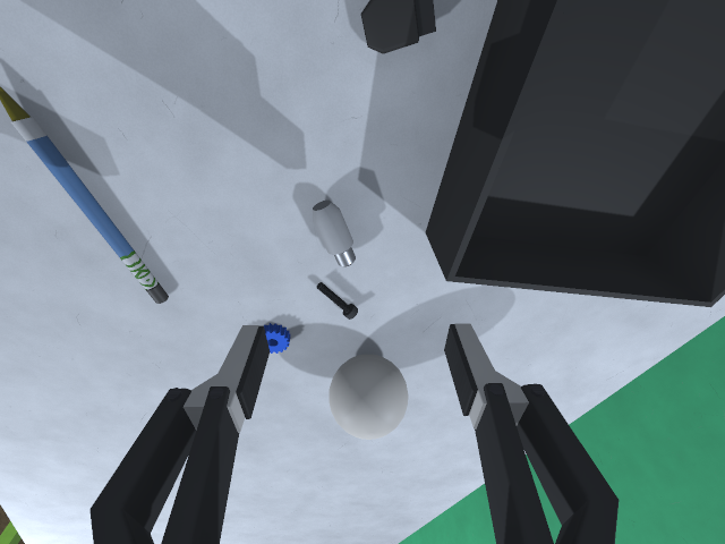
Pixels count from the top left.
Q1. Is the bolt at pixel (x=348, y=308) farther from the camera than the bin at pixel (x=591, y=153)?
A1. Yep

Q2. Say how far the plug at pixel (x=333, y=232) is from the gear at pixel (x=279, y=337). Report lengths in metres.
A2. 0.111 metres

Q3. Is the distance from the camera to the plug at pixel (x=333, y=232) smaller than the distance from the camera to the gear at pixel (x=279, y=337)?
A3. Yep

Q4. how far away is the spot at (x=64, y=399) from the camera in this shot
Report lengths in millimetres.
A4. 304 millimetres

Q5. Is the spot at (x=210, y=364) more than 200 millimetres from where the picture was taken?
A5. Yep

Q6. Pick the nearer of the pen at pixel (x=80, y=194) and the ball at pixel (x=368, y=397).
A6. The pen

